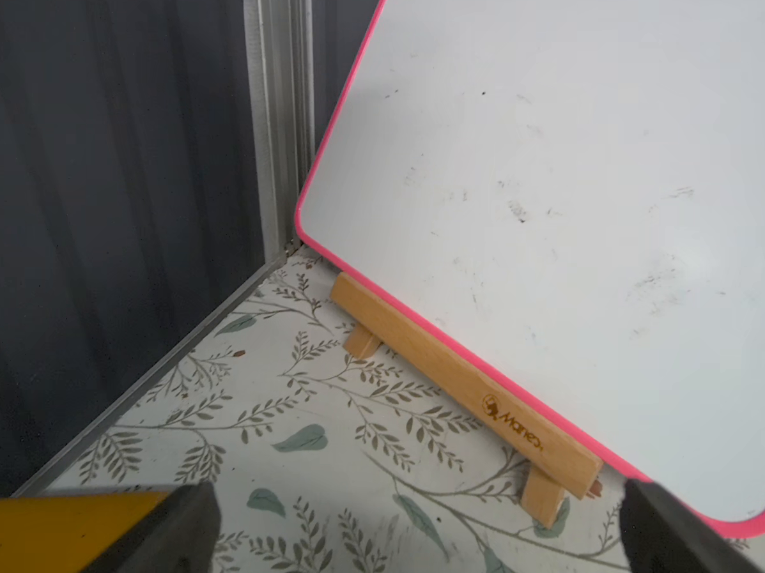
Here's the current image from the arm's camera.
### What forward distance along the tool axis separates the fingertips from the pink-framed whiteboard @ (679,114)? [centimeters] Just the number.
16

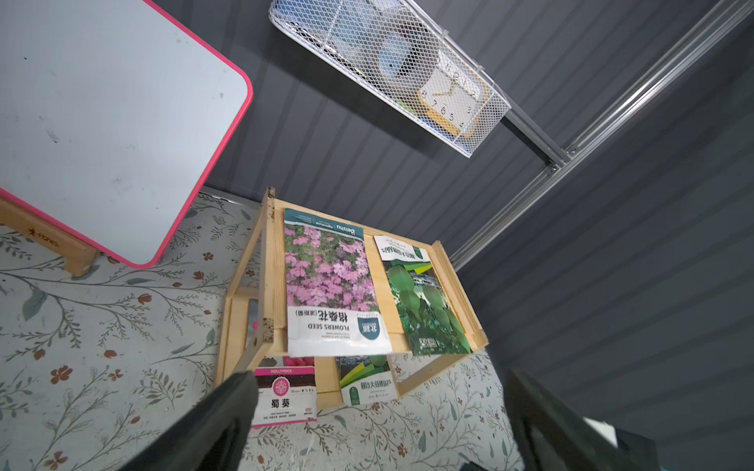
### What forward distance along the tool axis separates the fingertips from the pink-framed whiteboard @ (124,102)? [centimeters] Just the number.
29

